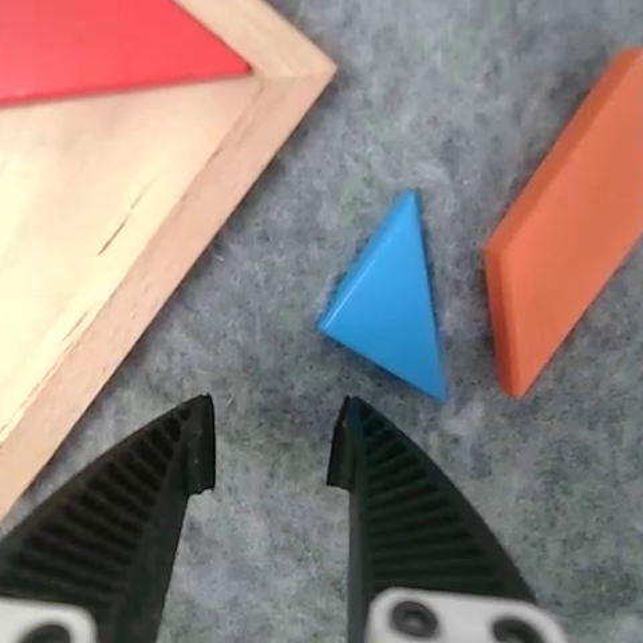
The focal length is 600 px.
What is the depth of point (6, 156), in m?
0.121
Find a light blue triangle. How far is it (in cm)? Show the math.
Location: (387, 302)
Edge pixels: (324, 309), (431, 294)
Apparent size = sqrt((431 - 324)^2 + (309 - 294)^2) = 108 px
Physical size ≈ 2.3 cm
Depth = focal length * physical size / apparent size = 600 * 2.3 / 108 = 12.8 cm
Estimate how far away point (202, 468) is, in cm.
11.3
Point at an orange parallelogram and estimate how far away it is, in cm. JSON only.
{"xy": [568, 221], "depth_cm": 12.5}
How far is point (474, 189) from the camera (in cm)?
13.0
